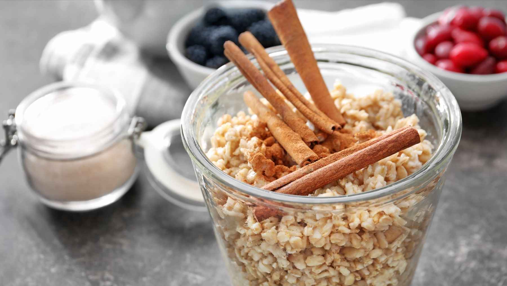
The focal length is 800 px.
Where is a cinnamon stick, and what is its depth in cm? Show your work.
Position in the image: (343, 166)
Edge pixels: (253, 212), (416, 130)
Apparent span = √((416 − 253)² + (212 − 130)²) = 182 px
True span ≈ 6.7 cm
Depth = focal length × true span / apparent span = 800 × 6.7 / 182 = 29.5 cm
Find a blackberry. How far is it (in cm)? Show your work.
Position in the image: (245, 18)
Edge pixels: (230, 23), (265, 12)
Apparent span = √((265 − 230)² + (23 − 12)²) = 37 px
True span ≈ 2.1 cm
Depth = focal length × true span / apparent span = 800 × 2.1 / 37 = 45.4 cm
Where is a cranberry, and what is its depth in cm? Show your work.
Position in the image: (467, 54)
Edge pixels: (448, 55), (487, 53)
Apparent span = √((487 − 448)² + (55 − 53)²) = 39 px
True span ≈ 2.1 cm
Depth = focal length × true span / apparent span = 800 × 2.1 / 39 = 43.1 cm
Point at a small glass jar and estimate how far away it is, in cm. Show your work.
Position in the image: (76, 146)
Edge pixels: (48, 85), (102, 205)
Apparent span = √((102 − 48)² + (205 − 85)²) = 132 px
True span ≈ 6.7 cm
Depth = focal length × true span / apparent span = 800 × 6.7 / 132 = 40.6 cm
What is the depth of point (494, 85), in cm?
43.1
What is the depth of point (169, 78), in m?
0.49
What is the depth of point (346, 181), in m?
0.30
